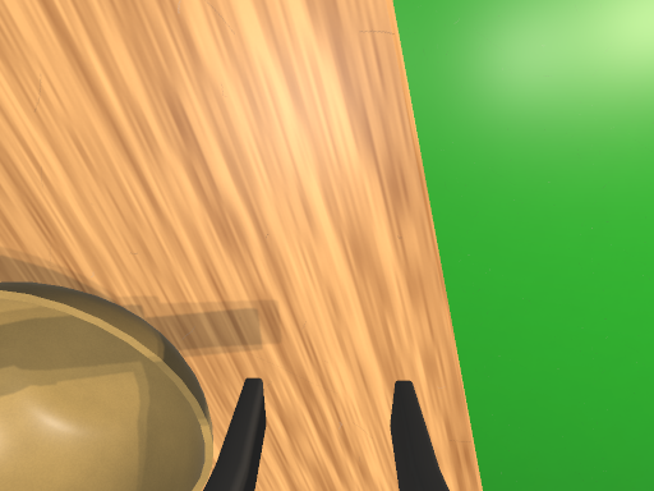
Operator: does the tool need to go right to center on the spot at (123, 109)
Answer yes or no.
Robot: No
Operator: How far to the left or right of where the gripper is pointing is the bowl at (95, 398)? A rough figure will do. Don't use digits.
Robot: Left: one hundred four millimetres
Operator: What is the depth gap between the gripper fingertips and the spot at (123, 109), along the approach direction only? A rough figure will do. Don't use digits.
Robot: Forty-seven millimetres
Operator: What lateral offset do the fingertips have to make up to be aligned with the spot at (44, 379)? A rough figure will do. Don't use digits.
Robot: Left: one hundred twenty-five millimetres
Operator: My fingers vs the spot at (372, 100): how far apart, left to right? A rough figure will do. Don't use digits.
Robot: Right: thirteen millimetres
